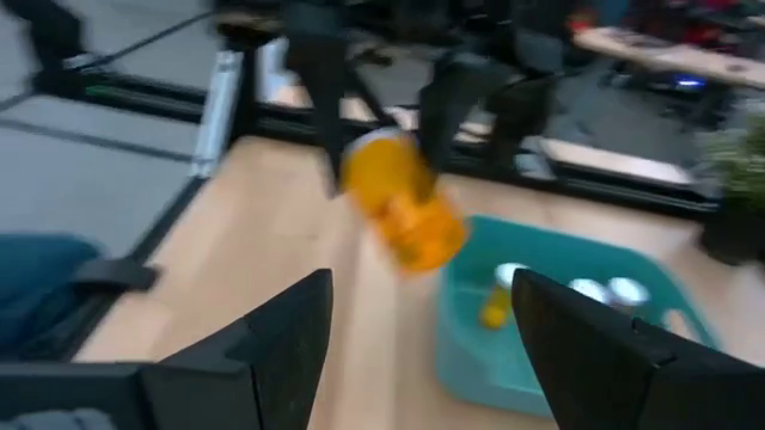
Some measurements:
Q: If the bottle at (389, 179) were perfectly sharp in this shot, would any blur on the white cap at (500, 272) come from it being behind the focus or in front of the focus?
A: behind the focus
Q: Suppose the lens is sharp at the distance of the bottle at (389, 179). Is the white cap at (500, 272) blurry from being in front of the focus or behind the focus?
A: behind the focus
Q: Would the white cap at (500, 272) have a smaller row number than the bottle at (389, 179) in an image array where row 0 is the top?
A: no
